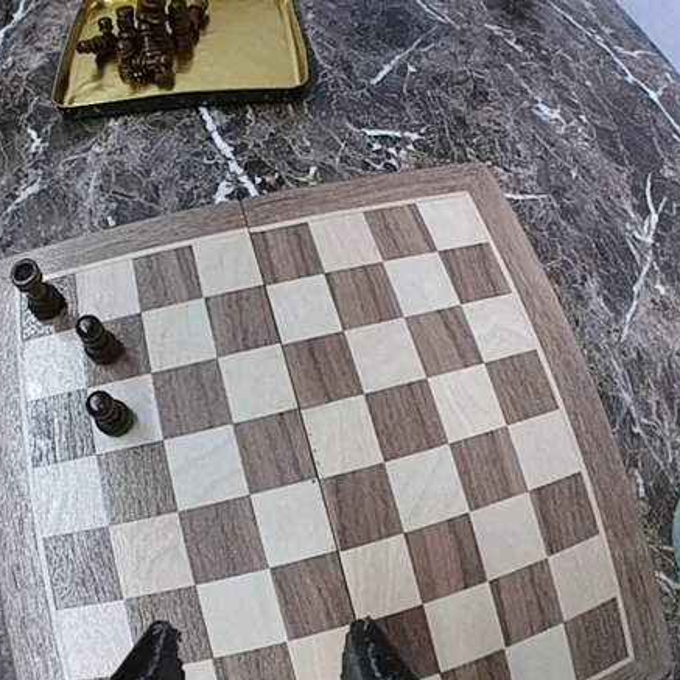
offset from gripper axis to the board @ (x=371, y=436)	Right: 4.5 cm; down: 3.0 cm
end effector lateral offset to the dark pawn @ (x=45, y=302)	Left: 10.0 cm
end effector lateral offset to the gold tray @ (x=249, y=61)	Left: 1.0 cm
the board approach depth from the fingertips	12.5 cm
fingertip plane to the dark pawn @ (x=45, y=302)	16.1 cm
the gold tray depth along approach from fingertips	34.3 cm
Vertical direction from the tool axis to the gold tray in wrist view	Up
